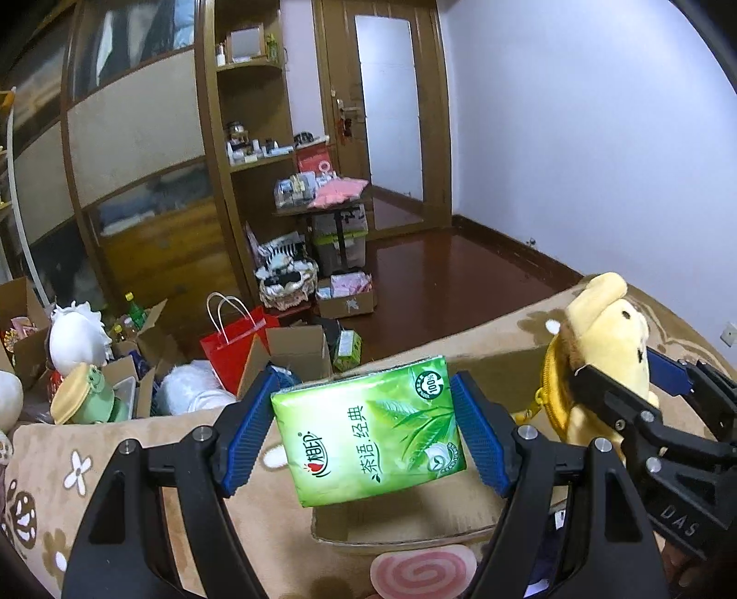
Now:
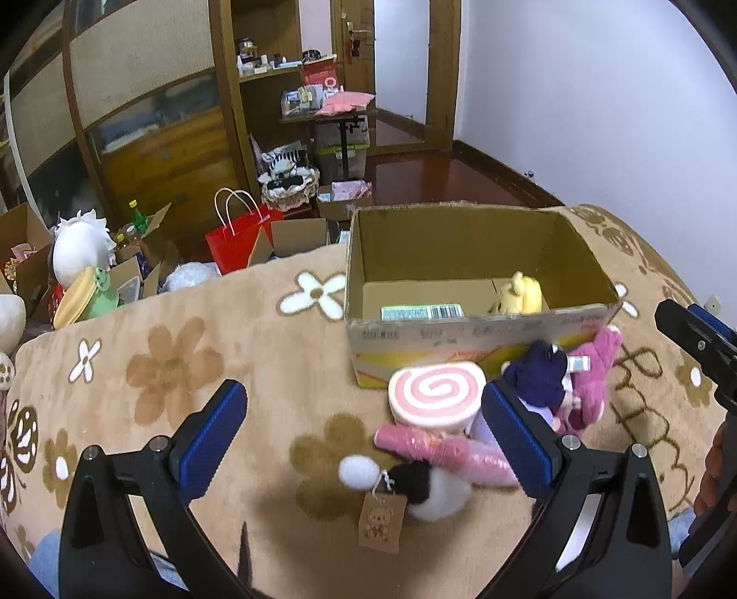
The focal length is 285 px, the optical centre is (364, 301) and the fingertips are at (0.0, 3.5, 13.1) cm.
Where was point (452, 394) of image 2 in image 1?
[437, 579]
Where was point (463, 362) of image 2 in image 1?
[453, 546]
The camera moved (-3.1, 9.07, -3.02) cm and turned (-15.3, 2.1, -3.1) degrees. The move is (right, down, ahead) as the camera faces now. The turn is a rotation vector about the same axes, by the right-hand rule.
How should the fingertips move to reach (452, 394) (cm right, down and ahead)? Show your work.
Same point in image 1: (437, 579)
Lens distortion: too large to triangulate
Depth ~ 20.7 cm
Right of the camera ~ 6.9 cm
Down from the camera ~ 7.3 cm
From the fingertips = (right, down, depth) - fingertips = (6.9, 7.3, 20.7) - (0.0, 3.5, 13.1) = (6.9, 3.8, 7.6) cm
Between the fingers? no
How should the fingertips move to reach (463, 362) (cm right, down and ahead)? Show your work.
Same point in image 1: (453, 546)
Lens distortion: too large to triangulate
Depth ~ 22.3 cm
Right of the camera ~ 8.2 cm
Down from the camera ~ 5.1 cm
From the fingertips = (right, down, depth) - fingertips = (8.2, 5.1, 22.3) - (0.0, 3.5, 13.1) = (8.2, 1.6, 9.2) cm
Between the fingers? no
